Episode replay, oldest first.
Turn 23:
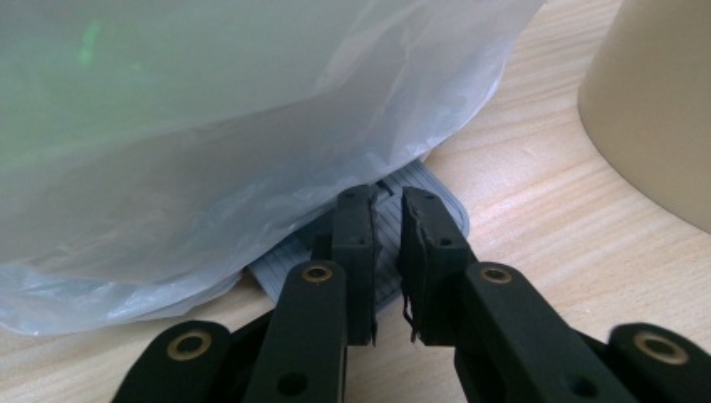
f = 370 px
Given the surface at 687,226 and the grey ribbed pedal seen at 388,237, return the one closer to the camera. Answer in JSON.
{"result": "grey ribbed pedal seen at 388,237"}

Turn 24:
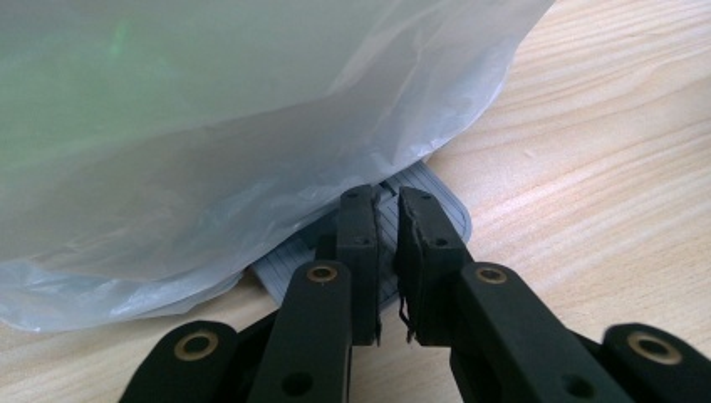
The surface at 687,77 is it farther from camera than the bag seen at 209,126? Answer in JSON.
{"result": true}

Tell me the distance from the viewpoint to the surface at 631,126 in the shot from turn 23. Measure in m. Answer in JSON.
{"result_m": 0.133}

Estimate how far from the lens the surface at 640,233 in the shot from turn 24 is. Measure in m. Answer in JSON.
{"result_m": 0.137}

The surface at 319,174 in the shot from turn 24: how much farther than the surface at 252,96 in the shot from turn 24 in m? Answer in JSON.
{"result_m": 0.022}

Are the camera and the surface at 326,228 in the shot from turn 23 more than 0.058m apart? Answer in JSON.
{"result": true}

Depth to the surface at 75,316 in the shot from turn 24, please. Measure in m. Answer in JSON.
{"result_m": 0.078}

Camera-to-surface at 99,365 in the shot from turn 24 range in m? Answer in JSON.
{"result_m": 0.102}

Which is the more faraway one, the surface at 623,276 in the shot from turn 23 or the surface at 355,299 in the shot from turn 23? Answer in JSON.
{"result": "surface at 623,276 in the shot from turn 23"}

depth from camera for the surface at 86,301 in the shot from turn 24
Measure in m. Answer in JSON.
{"result_m": 0.078}

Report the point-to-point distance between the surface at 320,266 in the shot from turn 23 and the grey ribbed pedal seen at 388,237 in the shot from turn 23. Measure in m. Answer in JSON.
{"result_m": 0.036}

